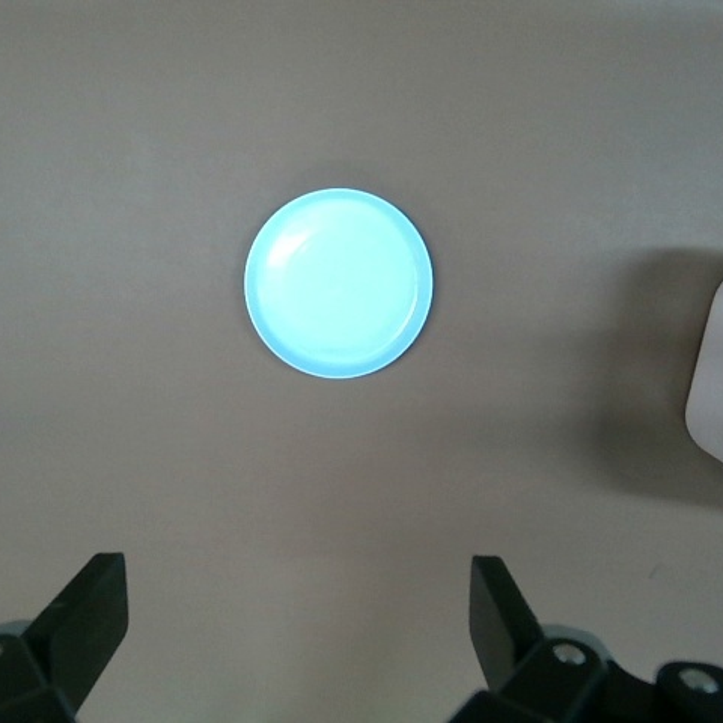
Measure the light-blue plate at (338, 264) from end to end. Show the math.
Actual size ≈ 18.5 cm
Endpoints: (338, 189), (338, 377)
Size in pixels = 377 − 189 = 188 px
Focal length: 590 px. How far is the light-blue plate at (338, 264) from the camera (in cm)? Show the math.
Distance = focal length × actual size ÷ size in pixels = 590 × 18.5 ÷ 188 = 58.1 cm
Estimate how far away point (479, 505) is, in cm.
62.0
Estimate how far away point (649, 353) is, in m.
0.59
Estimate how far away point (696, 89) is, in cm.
54.7
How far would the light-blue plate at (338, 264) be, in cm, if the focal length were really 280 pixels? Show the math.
Distance = focal length × actual size ÷ size in pixels = 280 × 18.5 ÷ 188 = 27.6 cm
